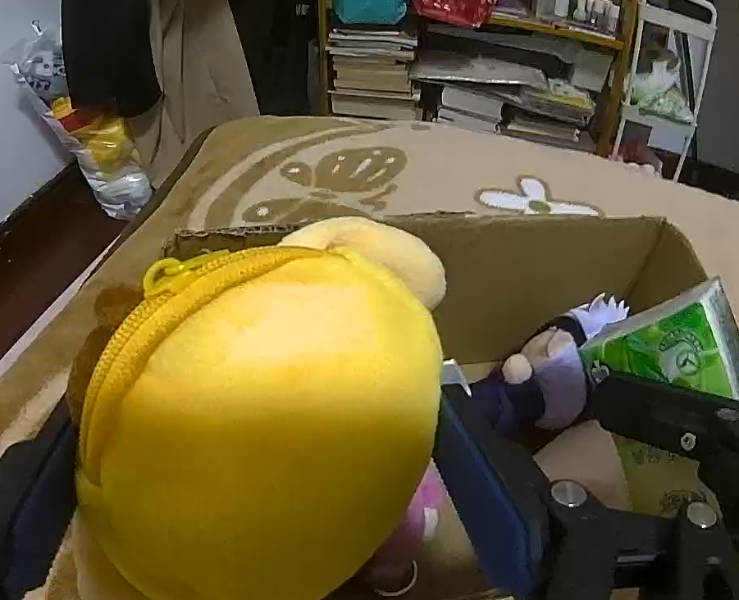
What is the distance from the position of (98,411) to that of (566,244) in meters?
0.211

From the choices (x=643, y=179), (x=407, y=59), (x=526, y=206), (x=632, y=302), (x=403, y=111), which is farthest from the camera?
(x=403, y=111)

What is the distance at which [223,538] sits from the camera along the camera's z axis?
0.081m

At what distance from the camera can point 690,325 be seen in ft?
0.431

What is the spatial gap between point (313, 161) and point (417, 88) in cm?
69.2

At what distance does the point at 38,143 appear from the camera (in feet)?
3.091

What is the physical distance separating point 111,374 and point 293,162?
0.429 metres

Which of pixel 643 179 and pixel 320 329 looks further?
pixel 643 179

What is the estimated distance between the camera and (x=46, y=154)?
38.56 inches

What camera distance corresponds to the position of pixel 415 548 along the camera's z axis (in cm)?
19.4

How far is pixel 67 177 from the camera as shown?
105.1cm

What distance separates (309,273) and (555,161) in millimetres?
469

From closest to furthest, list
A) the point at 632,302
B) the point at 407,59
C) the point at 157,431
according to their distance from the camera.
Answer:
the point at 157,431, the point at 632,302, the point at 407,59

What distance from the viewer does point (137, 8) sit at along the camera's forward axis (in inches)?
29.94

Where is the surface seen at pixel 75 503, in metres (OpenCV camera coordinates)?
(-0.054, 0.041, 0.079)

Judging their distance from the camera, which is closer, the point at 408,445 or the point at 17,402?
the point at 408,445

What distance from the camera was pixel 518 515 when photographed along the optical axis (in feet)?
0.249

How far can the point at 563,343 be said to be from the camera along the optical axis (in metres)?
0.217

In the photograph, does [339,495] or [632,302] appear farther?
[632,302]

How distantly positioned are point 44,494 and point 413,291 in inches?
3.59

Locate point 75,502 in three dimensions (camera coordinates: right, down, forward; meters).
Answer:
(-0.054, 0.041, 0.080)

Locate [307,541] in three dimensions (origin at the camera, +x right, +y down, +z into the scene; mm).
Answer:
(-10, 46, 89)

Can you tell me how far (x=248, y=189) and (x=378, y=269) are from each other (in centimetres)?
36.6
